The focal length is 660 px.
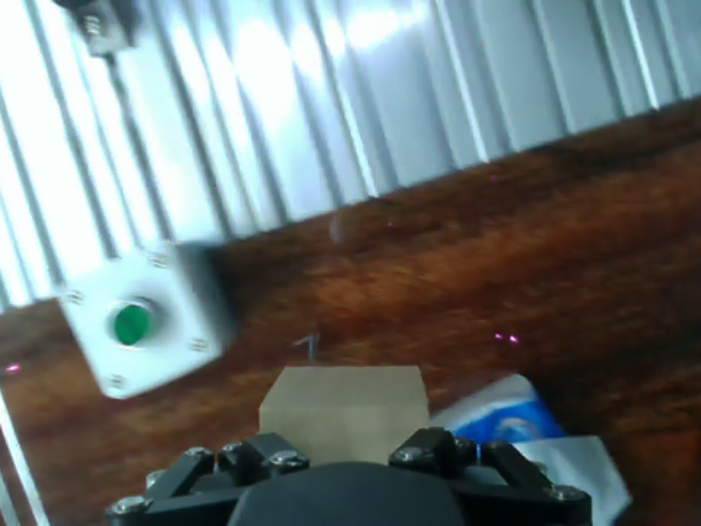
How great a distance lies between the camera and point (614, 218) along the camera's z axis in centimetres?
44.6

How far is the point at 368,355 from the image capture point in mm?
453

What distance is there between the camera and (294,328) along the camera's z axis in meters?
0.45

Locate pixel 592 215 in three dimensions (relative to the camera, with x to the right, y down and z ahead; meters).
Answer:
(0.164, -0.032, 0.446)

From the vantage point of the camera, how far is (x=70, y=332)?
45.4 cm

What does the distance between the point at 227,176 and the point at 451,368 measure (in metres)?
0.20

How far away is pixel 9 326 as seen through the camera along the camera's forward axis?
455 millimetres

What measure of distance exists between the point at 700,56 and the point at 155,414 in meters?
0.44

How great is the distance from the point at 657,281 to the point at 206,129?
1.061ft

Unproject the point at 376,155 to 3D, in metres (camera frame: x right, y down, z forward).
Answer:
(0.017, -0.073, 0.446)

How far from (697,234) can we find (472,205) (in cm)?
15.4

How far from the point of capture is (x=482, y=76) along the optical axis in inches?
17.43

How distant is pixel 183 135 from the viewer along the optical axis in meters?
0.45

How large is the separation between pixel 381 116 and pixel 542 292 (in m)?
0.16

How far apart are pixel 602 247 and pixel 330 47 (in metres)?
0.23

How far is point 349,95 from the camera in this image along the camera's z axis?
0.44 meters

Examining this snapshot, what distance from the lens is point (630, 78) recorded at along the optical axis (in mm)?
441

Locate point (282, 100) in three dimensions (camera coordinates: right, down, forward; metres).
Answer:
(-0.046, -0.110, 0.445)

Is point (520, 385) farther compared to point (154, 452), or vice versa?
point (154, 452)
